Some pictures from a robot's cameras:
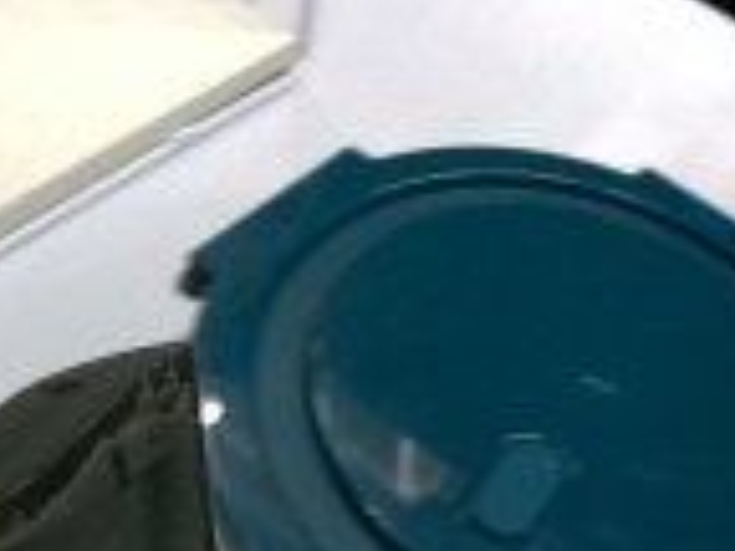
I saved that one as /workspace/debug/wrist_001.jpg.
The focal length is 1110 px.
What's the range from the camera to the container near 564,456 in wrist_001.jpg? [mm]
about 192 mm
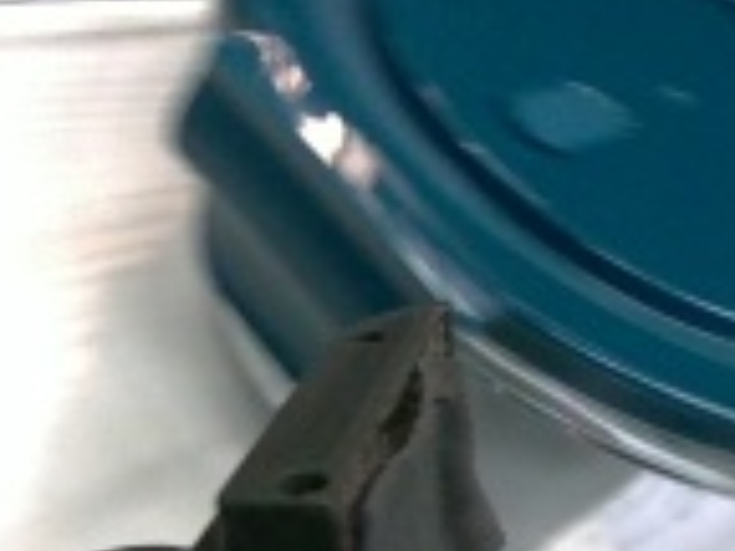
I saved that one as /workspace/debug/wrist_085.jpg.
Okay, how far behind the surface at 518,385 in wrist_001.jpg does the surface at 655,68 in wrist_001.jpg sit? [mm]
about 219 mm
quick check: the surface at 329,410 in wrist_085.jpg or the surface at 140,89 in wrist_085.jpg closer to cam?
the surface at 329,410 in wrist_085.jpg
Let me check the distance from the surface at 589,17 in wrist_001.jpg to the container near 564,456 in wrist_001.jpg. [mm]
about 285 mm
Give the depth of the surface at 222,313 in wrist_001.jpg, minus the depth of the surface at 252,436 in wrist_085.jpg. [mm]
-222 mm
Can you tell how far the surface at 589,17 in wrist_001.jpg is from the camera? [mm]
about 438 mm
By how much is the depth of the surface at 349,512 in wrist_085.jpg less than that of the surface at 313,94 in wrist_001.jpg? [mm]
297 mm
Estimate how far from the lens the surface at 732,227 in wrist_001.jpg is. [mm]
about 240 mm
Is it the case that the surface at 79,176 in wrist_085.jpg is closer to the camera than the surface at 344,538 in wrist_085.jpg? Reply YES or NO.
NO
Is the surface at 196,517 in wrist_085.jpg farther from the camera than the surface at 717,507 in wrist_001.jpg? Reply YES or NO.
YES
